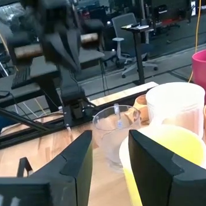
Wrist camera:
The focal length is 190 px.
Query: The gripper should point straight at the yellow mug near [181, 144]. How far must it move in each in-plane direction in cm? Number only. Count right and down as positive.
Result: (+8.7, +6.0)
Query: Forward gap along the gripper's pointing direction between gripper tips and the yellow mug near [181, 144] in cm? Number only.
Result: 8.8
